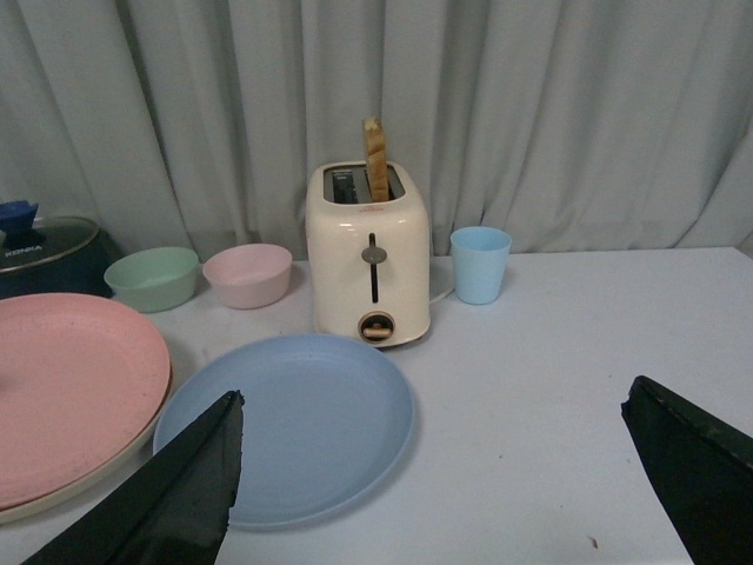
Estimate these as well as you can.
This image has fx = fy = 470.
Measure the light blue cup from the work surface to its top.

about 8.0 cm

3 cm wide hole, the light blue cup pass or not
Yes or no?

no

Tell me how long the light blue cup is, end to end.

about 11.0 cm

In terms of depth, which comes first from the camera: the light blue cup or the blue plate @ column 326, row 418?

the blue plate

